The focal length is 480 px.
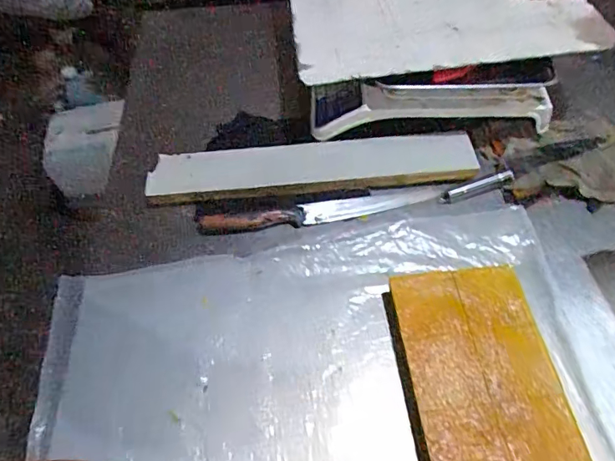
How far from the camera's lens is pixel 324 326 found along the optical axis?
549mm

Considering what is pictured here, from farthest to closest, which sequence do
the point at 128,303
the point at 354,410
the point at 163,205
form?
the point at 163,205 > the point at 128,303 > the point at 354,410

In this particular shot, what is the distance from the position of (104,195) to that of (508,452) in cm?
54.2

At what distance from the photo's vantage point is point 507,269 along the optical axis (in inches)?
21.48

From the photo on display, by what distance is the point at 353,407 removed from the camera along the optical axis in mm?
504

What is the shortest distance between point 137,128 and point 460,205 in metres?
0.474

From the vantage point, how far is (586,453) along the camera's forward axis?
0.444 metres

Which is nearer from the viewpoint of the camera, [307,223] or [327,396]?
[327,396]

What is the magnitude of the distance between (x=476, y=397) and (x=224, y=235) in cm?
34.7

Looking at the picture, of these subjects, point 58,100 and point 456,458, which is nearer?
point 456,458

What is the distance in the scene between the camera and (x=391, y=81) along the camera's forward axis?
61.0 cm

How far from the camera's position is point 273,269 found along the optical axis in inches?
23.11

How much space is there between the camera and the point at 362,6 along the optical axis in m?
0.713

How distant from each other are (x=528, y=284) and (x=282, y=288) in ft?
0.955

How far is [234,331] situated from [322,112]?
0.315 meters

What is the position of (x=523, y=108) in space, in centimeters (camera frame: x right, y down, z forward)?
(29.8, -16.9, 64.4)

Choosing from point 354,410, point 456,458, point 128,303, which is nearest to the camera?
point 456,458

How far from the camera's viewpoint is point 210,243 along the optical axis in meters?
0.612

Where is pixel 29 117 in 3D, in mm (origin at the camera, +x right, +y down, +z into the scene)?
(-343, -140, 590)

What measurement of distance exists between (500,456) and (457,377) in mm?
77

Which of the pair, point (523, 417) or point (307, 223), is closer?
point (523, 417)

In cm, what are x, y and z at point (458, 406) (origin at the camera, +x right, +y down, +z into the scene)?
(14.8, 17.2, 47.0)

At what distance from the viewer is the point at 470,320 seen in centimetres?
52.0
